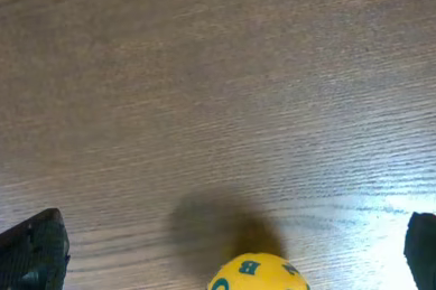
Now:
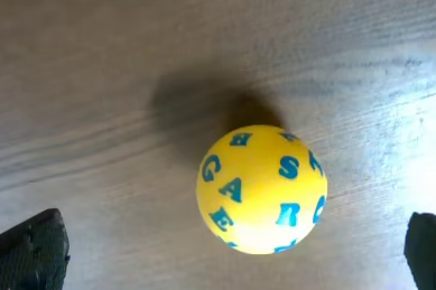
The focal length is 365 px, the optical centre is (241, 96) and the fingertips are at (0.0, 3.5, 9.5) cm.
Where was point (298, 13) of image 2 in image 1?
[308, 160]
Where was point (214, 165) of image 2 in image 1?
[223, 289]
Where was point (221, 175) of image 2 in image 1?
out of view
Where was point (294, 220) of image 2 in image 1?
out of view
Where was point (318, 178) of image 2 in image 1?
out of view
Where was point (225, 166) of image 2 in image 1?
out of view
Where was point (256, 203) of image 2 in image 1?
out of view
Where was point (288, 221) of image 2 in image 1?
out of view
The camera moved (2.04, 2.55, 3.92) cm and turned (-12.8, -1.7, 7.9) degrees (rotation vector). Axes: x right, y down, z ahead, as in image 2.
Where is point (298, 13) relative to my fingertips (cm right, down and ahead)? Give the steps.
In image 1: (308, 160)
Lens distortion: small
With the camera's turn undone = (308, 160) rotated by (12.8, 1.7, -7.9) degrees = (321, 68)
Disparity in y = 68 − 13 = 55 px
Pixels from centre = 68 − 96 = -28 px
Depth = (focal length × move down − pixels from centre × move ahead) / disparity = (365 × 2.55 − (-28) × 3.92) / 55 = (930.75 − (-109.76)) / 55 = 1040.51 / 55 = 18.9 cm
Right of the camera = (x − centre x) × depth / focal length = (298 − 241) × 18.9 / 365 = 3.0 cm
Down from the camera = (y − centre y) × depth / focal length = (13 − 96) × 18.9 / 365 = -4.3 cm
From the fingertips = (right, down, depth) − fingertips = (3.0, -4.3, 18.9) − (0.0, 3.5, 9.5) = (3.0, -7.8, 9.4) cm
If I closed now, would that point be between the fingertips? no
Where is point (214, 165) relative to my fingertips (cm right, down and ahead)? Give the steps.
In image 1: (223, 289)
Lens distortion: small
With the camera's turn undone = (223, 289) rotated by (12.8, 1.7, -7.9) degrees = (254, 194)
Disparity in x = 254 − 214 = 40 px
Pixels from centre = 254 − 241 = 13 px
Depth = (focal length × move right − pixels from centre × move ahead) / disparity = (365 × 2.04 − 13 × 3.92) / 40 = (744.6 − 50.96) / 40 = 693.64 / 40 = 17.3 cm
Right of the camera = (x − centre x) × depth / focal length = (214 − 241) × 17.3 / 365 = -1.3 cm
Down from the camera = (y − centre y) × depth / focal length = (165 − 96) × 17.3 / 365 = 3.3 cm
From the fingertips = (right, down, depth) − fingertips = (-1.3, 3.3, 17.3) − (0.0, 3.5, 9.5) = (-1.3, -0.2, 7.8) cm
If I closed now, would that point be between the fingertips? no
